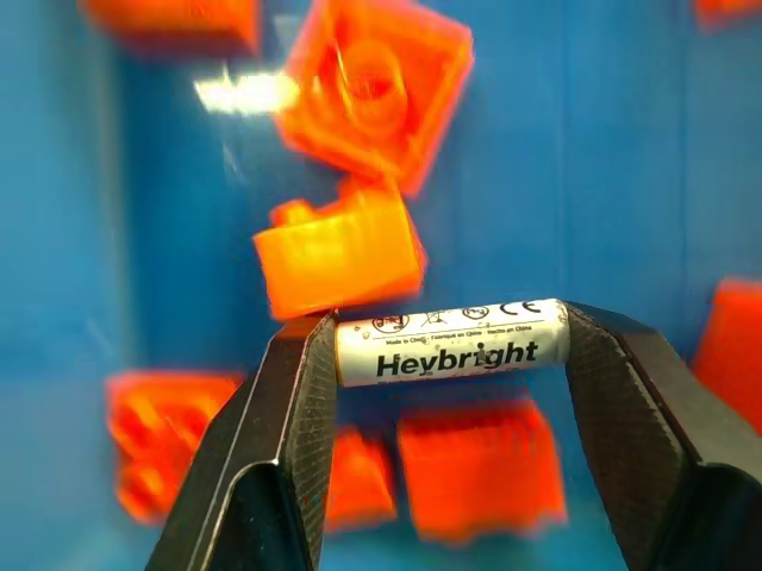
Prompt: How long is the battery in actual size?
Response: 0.048 meters

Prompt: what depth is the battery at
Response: 0.095 meters

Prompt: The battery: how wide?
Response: 0.014 meters

